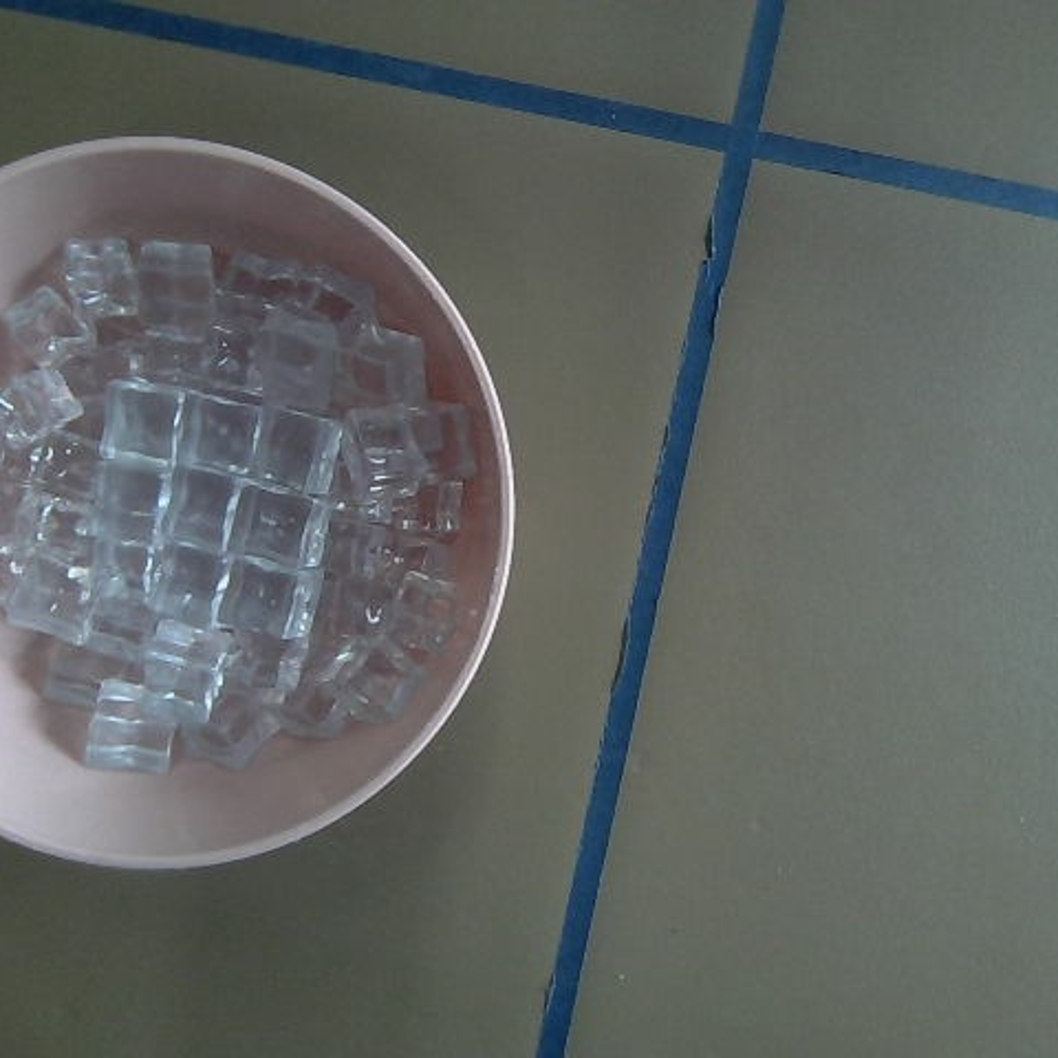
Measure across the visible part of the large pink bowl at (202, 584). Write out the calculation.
Physical size: about 20.1 cm
Edge pixels: (202, 142), (202, 862)
Size in the image = 862 - 142 = 720 px
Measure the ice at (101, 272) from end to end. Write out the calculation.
Physical size: about 2.3 cm
Edge pixels: (101, 241), (101, 316)
Size in the image = 316 - 241 = 75 px
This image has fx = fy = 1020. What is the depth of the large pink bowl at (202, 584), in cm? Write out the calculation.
Depth = focal length * physical size / size in the image = 1020 * 20.1 / 720 = 28.5 cm
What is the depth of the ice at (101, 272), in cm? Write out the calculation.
Depth = focal length * physical size / size in the image = 1020 * 2.3 / 75 = 31.3 cm
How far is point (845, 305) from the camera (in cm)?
37.1
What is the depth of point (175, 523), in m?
0.322
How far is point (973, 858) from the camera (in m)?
0.375
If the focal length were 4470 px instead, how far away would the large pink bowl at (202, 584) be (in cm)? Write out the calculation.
Depth = focal length * physical size / size in the image = 4470 * 20.1 / 720 = 124.8 cm
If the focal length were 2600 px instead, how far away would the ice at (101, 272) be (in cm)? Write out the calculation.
Depth = focal length * physical size / size in the image = 2600 * 2.3 / 75 = 79.7 cm
